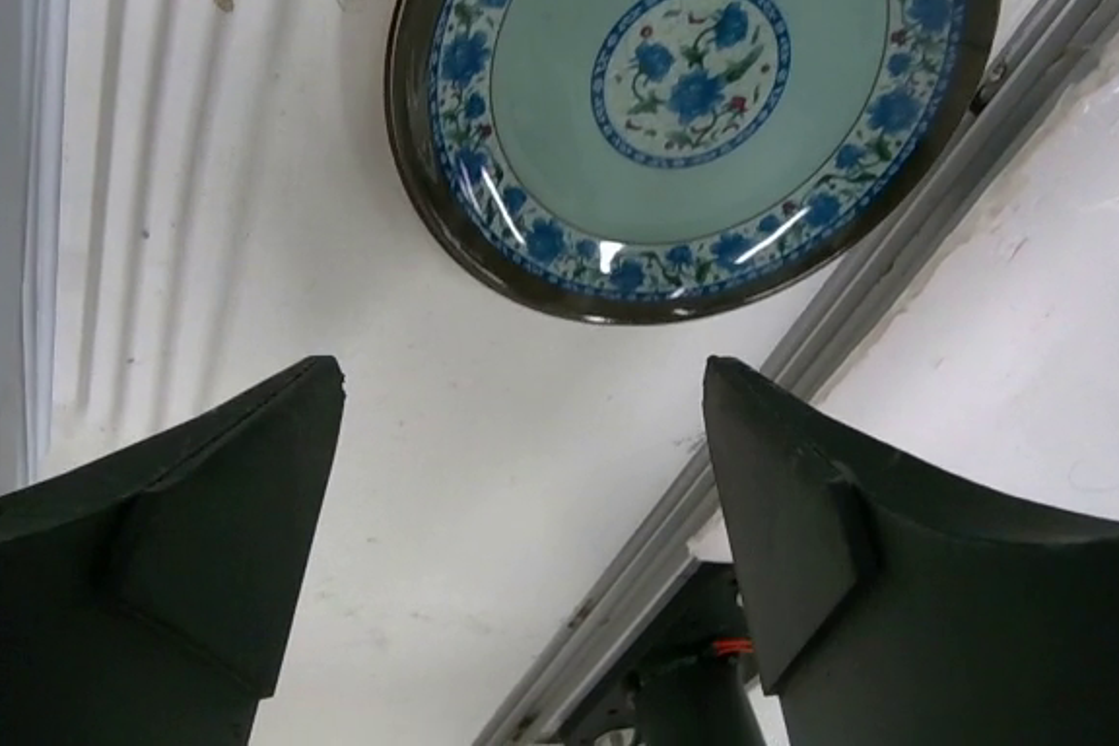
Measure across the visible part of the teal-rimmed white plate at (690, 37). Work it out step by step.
True span ≈ 15.0 cm
Edge pixels: (389, 67), (983, 67)
Span in pixels = 983 - 389 = 594 px
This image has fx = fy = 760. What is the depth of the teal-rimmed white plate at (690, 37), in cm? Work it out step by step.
Distance from the camera = focal length × true span / span in pixels = 760 × 15.0 / 594 = 19.2 cm
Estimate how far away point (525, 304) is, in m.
0.22
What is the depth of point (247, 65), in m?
0.18
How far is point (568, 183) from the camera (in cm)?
21.0
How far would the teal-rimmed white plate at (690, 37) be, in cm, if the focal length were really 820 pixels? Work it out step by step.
Distance from the camera = focal length × true span / span in pixels = 820 × 15.0 / 594 = 20.7 cm
